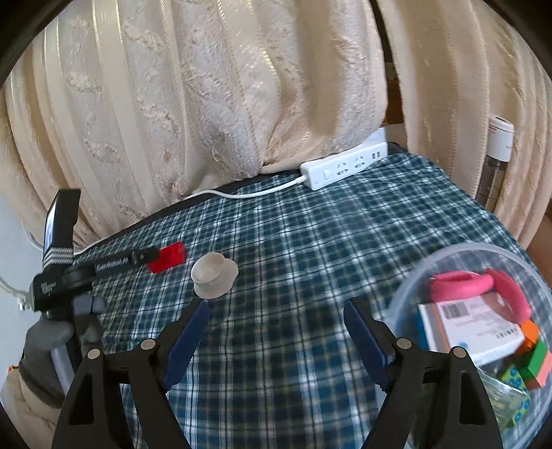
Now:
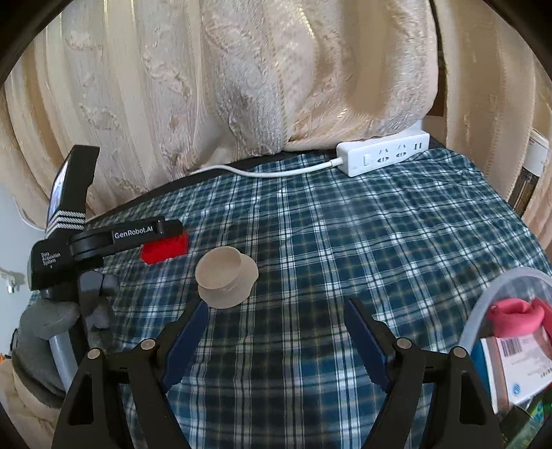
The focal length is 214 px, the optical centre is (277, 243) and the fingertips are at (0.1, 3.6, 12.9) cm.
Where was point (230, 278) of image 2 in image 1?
[216, 274]
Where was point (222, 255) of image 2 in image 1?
[210, 259]
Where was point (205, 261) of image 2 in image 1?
[197, 264]
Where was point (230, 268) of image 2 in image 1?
[216, 267]
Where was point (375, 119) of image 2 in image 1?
[328, 139]
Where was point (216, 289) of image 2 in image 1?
[205, 282]
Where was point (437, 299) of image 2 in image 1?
[380, 277]
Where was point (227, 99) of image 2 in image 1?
[209, 136]
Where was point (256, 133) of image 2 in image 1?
[235, 161]
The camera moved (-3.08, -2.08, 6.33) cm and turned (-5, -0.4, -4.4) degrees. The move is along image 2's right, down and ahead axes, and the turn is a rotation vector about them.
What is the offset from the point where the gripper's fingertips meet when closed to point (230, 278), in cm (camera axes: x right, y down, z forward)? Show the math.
In image 1: (216, 274)
Lens distortion: small
Corrected for the turn = (216, 274) rotated by (5, 0.4, 4.4) degrees = (217, 250)
Shift in y = 250 - 278 = -28 px
Pixels from centre = 250 - 243 = 7 px
Depth = (focal length × move down - pixels from centre × move ahead) / shift = (214 × (-2.08) - 7 × 6.33) / (-28) = (-445.12 - 44.31) / (-28) = -489.43 / (-28) = 17.5 cm
Right of the camera = (x - centre x) × depth / focal length = (230 - 277) × 17.5 / 214 = -3.8 cm
Down from the camera = (y - centre y) × depth / focal length = (278 - 243) × 17.5 / 214 = 2.9 cm
Offset = (right, down, depth) - fingertips = (-3.8, 2.9, 17.5) - (0.1, 3.6, 12.9) = (-3.9, -0.7, 4.6) cm
Is that point where the fingertips would close? no
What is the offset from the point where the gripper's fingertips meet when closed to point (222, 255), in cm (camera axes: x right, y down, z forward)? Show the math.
In image 1: (210, 259)
Lens distortion: small
Corrected for the turn = (210, 259) rotated by (5, 0.4, 4.4) degrees = (211, 235)
Shift in y = 235 - 255 = -20 px
Pixels from centre = 235 - 243 = -8 px
Depth = (focal length × move down - pixels from centre × move ahead) / shift = (214 × (-2.08) - (-8) × 6.33) / (-20) = (-445.12 - (-50.64)) / (-20) = -394.48 / (-20) = 19.7 cm
Right of the camera ≈ -5.2 cm
Down from the camera ≈ 1.2 cm
Offset = (right, down, depth) - fingertips = (-5.2, 1.2, 19.7) - (0.1, 3.6, 12.9) = (-5.3, -2.4, 6.8) cm
Is that point where the fingertips would close? no
